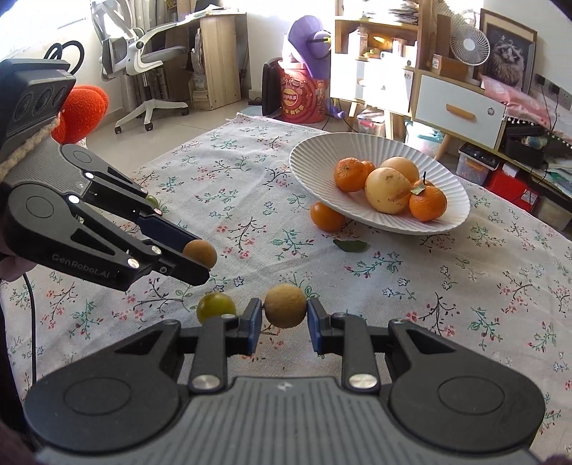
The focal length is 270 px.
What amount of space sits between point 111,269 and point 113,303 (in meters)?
0.128

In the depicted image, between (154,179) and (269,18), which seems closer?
(154,179)

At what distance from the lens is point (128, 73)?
1147mm

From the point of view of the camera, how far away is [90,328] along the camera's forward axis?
18.4cm

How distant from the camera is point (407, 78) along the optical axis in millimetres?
831

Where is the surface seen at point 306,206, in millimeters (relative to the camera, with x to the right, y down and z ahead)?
(26, -41, 299)

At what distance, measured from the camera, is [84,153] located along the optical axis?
0.516 feet

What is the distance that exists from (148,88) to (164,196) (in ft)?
5.815

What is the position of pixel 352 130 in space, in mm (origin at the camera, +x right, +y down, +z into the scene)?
(328, -536, 1165)

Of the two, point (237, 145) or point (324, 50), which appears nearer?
point (237, 145)

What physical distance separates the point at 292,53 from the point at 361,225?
1246mm

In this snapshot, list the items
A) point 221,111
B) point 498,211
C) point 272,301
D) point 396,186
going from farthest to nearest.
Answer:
1. point 221,111
2. point 498,211
3. point 396,186
4. point 272,301

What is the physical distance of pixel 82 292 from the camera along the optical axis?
210 mm

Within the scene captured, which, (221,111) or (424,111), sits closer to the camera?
(424,111)

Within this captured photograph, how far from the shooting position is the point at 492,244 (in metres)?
0.238

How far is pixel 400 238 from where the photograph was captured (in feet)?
0.823

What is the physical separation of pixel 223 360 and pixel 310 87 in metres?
1.416

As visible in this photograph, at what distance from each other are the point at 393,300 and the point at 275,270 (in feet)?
0.343

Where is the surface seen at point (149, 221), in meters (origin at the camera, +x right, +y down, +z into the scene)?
(-0.099, -0.015, 0.179)

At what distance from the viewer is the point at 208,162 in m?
0.373

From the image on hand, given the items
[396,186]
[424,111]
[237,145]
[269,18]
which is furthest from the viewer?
[269,18]

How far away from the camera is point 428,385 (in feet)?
0.156

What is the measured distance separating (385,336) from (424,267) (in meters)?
0.165
